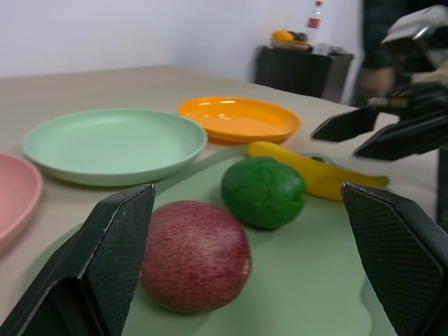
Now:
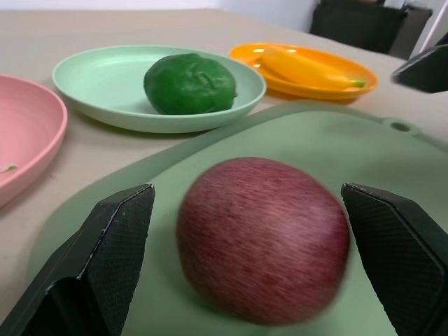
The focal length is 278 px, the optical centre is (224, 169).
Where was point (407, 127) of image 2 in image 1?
[322, 159]
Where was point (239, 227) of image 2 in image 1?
[170, 245]
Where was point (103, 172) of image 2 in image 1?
[74, 223]
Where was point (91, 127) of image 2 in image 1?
[60, 187]
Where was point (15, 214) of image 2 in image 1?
[3, 265]
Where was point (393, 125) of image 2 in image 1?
[312, 158]
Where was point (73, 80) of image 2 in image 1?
[41, 148]
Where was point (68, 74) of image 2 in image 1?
[37, 143]
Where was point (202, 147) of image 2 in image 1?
[156, 194]
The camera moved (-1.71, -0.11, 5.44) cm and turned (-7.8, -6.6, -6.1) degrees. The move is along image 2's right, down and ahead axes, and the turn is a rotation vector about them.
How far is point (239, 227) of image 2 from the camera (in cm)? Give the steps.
Same point in image 1: (170, 245)
Lens distortion: small
Corrected for the turn = (170, 245) rotated by (7.8, 6.6, 6.1) degrees = (198, 200)
Shift in x = 198 − 239 = -41 px
Pixels from centre = 198 − 224 = -26 px
Depth = (focal length × move right − pixels from centre × move ahead) / shift = (278 × (-1.71) − (-26) × 5.44) / (-41) = (-475.38 − (-141.44)) / (-41) = -333.94 / (-41) = 8.1 cm
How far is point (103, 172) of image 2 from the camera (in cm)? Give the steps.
Same point in image 1: (74, 223)
Lens distortion: small
Corrected for the turn = (74, 223) rotated by (7.8, 6.6, 6.1) degrees = (112, 169)
Shift in x = 112 − 103 = 9 px, too small to triangulate
Estimated depth ≈ 17.5 cm
